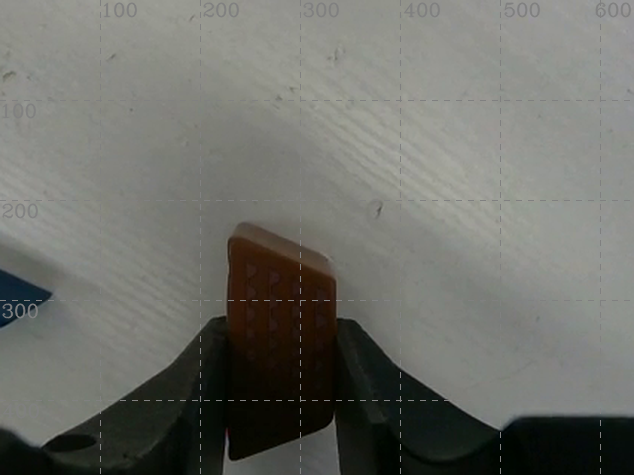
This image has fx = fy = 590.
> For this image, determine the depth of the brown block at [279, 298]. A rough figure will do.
5 in
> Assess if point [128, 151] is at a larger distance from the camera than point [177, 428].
yes
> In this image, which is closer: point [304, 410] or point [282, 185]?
point [304, 410]
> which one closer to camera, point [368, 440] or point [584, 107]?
point [368, 440]
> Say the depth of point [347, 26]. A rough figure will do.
6 in
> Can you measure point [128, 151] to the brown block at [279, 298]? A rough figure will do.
2 in
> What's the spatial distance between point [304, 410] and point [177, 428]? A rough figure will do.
2 in
